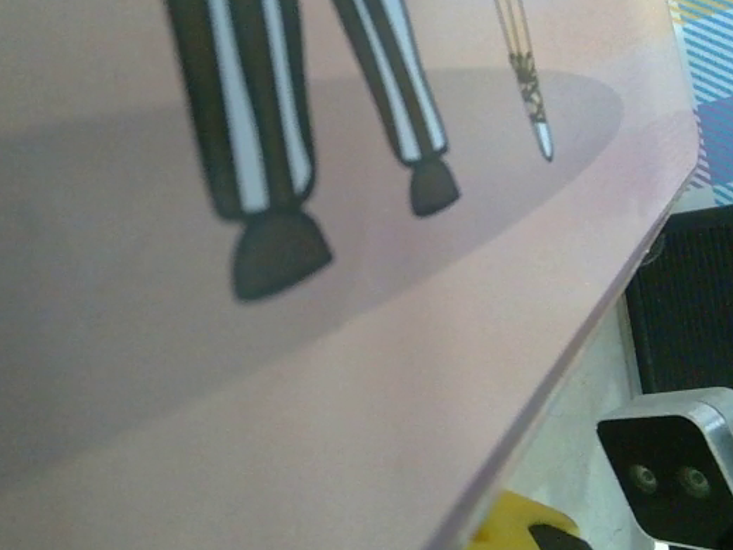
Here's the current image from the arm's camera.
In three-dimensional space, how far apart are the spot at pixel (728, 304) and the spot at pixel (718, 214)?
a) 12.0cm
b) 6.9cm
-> b) 6.9cm
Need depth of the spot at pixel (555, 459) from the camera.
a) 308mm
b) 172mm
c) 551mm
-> a) 308mm
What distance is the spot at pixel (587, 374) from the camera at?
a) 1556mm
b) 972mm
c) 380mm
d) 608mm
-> c) 380mm
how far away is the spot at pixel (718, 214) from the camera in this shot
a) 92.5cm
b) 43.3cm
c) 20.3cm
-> b) 43.3cm
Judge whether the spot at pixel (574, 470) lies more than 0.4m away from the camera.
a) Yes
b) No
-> b) No
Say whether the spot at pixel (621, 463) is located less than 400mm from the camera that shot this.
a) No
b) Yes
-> b) Yes
